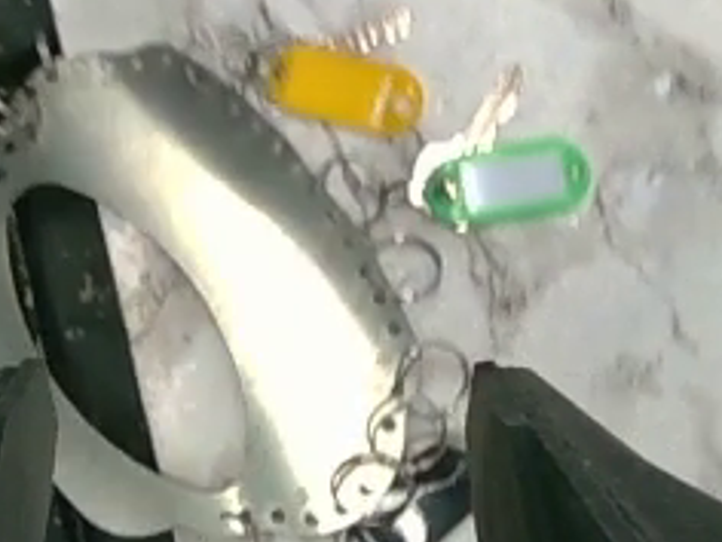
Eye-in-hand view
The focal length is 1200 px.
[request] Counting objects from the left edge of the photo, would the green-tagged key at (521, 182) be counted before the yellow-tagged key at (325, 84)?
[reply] no
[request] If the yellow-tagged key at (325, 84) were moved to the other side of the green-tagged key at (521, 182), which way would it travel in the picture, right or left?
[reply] right
